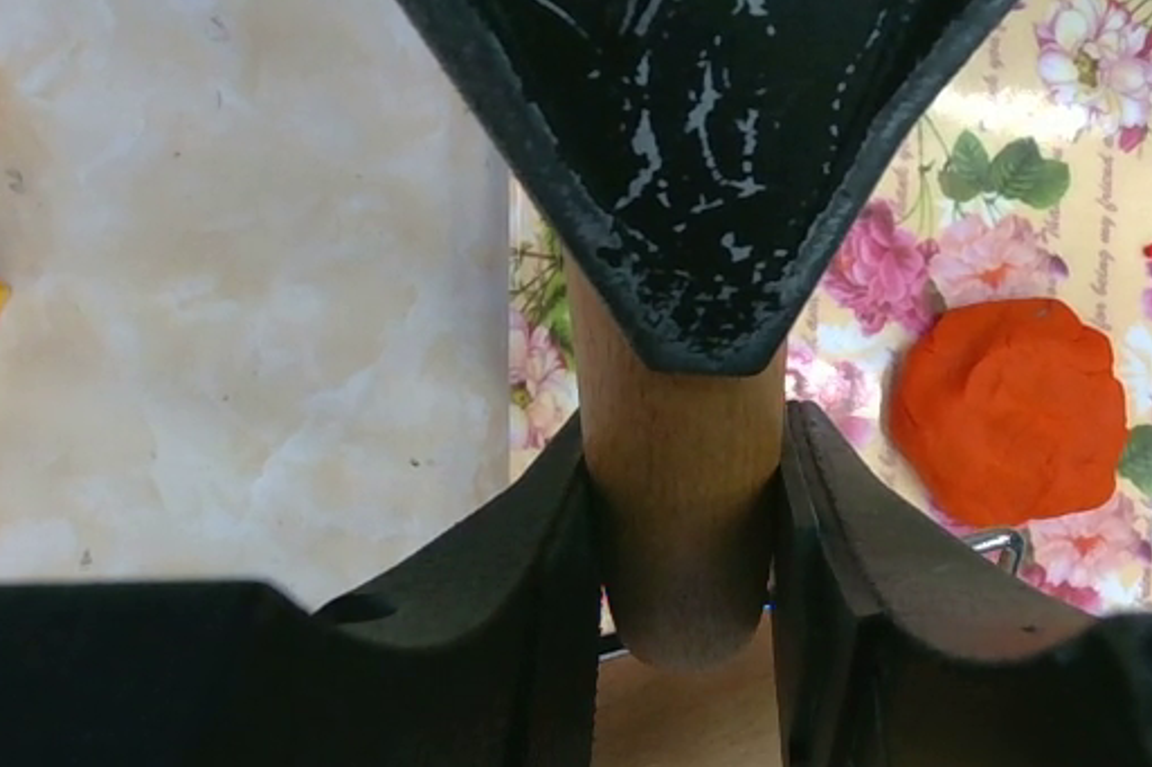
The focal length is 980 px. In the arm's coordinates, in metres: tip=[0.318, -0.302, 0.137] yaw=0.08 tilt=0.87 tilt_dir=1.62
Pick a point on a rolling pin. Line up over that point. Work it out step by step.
Rolling pin: at (673, 502)
Where the gripper would land: (702, 425)
Offset right in the picture ≈ -0.004 m
Offset up in the picture ≈ -0.004 m
Picture right, in the arm's axes = (cos(yaw), sin(yaw)) = (cos(0.08), sin(0.08)) = (0.997, 0.080)
Picture up, in the arm's axes = (-sin(yaw), cos(yaw)) = (-0.080, 0.997)
Move = offset right · picture right + offset up · picture up = -0.004 · (0.997, 0.080) + (-0.004) · (-0.080, 0.997) = (-0.004, -0.004) m
Goal = tip + move = (0.318, -0.302) + (-0.004, -0.004) = (0.314, -0.306) m
Length of the move = √((-0.004)² + (-0.004)²) = 0.006 m
Lined up to begin with (within 0.02 m)? 0.006 < 0.02, so yes
